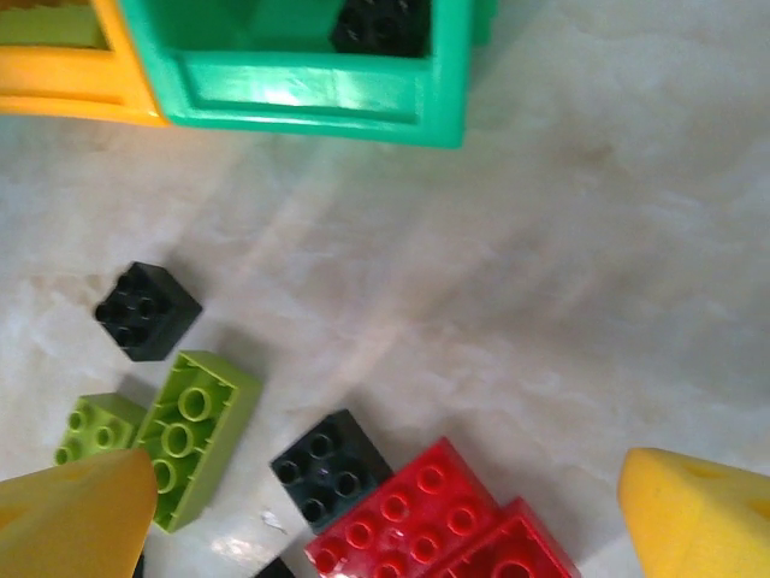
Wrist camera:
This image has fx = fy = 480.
<question>Seen from the reverse side of a transparent slide of this photo, which side of the small lime brick at pixel (90,429) is the black square on: left or right?</question>
<answer>left</answer>
<question>To crop this photo so the small lime brick at pixel (90,429) stays in but the black square is cut off, which side should I trim from, right or left?</question>
<answer>right</answer>
<question>To drag the long lime brick at pixel (193,434) away from the centre of the photo, which way should it be pulled, left or right?</question>
<answer>left</answer>
